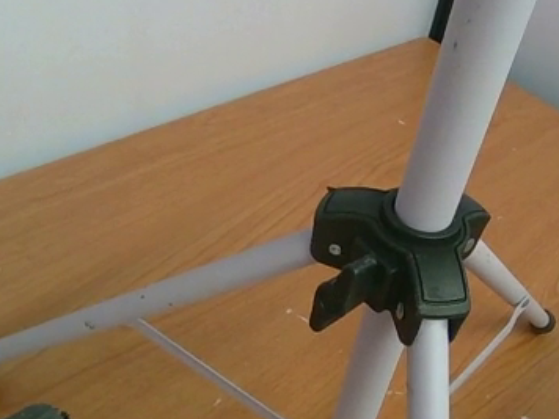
Input: Let me know the depth of the surface at [529, 338].
Output: Looks like 18.4 inches.
Input: Let me know the depth of the surface at [193, 405].
Output: Looks like 15.8 inches.
Input: Let me know the depth of the surface at [280, 325].
Output: Looks like 18.0 inches.
Input: Let me know the depth of the surface at [258, 207].
Output: Looks like 21.7 inches.
Input: Let me know the depth of the surface at [231, 308].
Output: Looks like 18.3 inches.
Input: Let me know the depth of the surface at [291, 157].
Output: Looks like 24.2 inches.
Input: Compute the depth of the surface at [134, 280] in camera coordinates.
Output: I'd estimate 18.8 inches.
